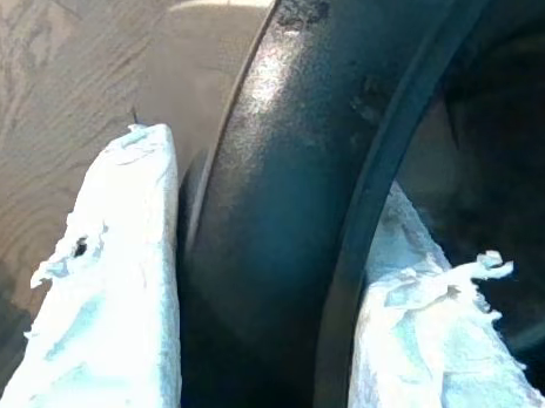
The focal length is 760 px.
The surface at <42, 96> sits 62 centimetres from the camera.
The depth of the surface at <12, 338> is 64 centimetres.
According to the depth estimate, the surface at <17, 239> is 63 centimetres from the camera.
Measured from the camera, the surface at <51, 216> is 63 centimetres away.
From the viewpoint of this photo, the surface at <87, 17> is 61 centimetres away.
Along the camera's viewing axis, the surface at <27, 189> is 63 centimetres out.
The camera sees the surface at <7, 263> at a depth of 63 centimetres.
